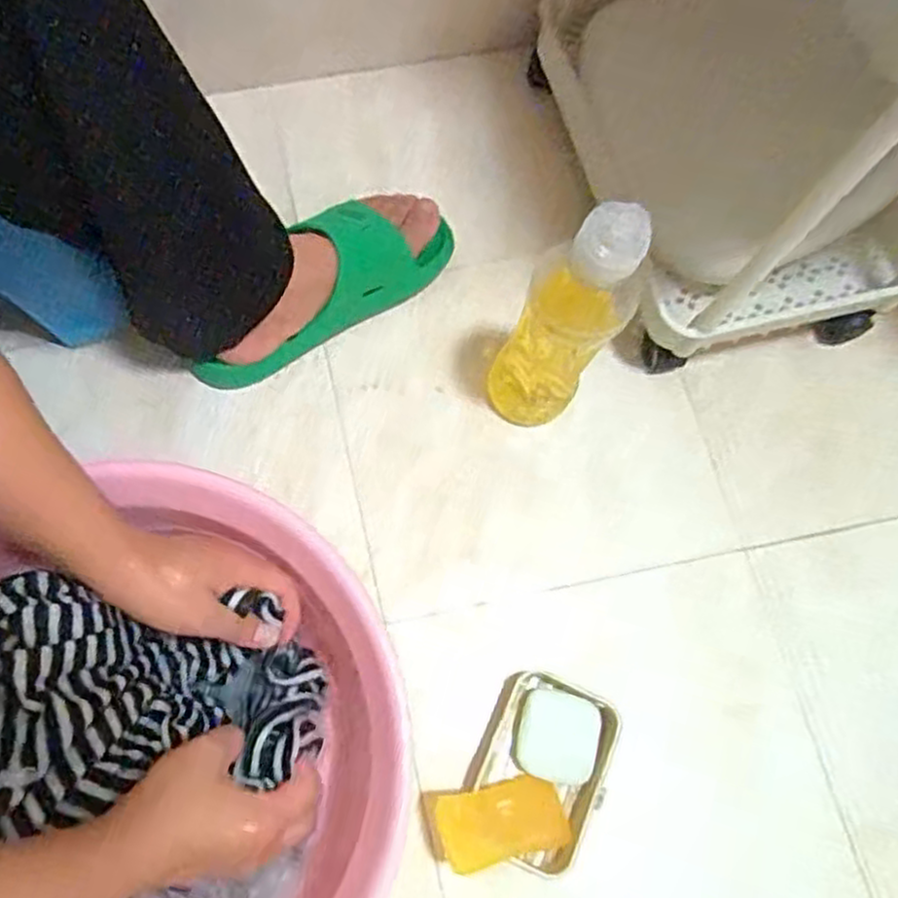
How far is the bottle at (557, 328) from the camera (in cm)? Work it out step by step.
Edge pixels: (645, 210), (496, 415)
Physical size ≈ 18.0 cm
Size in pixels = √((645 - 496)² + (415 - 210)²) = 253 px
Focal length ≈ 740 px
Distance = focal length × physical size / size in pixels = 740 × 18.0 / 253 = 52.6 cm
